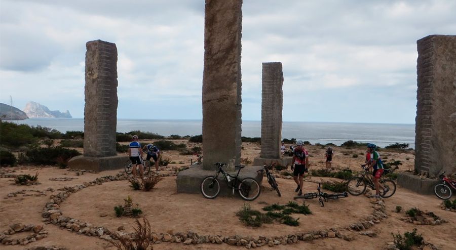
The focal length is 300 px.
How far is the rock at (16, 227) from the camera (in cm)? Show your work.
Edge pixels: (10, 228), (25, 225)
Physical size ≈ 31.1 cm
Size in the image = √((25 − 10)² + (228 − 225)²) = 15 px
Distance = focal length × physical size ÷ size in the image = 300 × 31.1 ÷ 15 = 622.0 cm
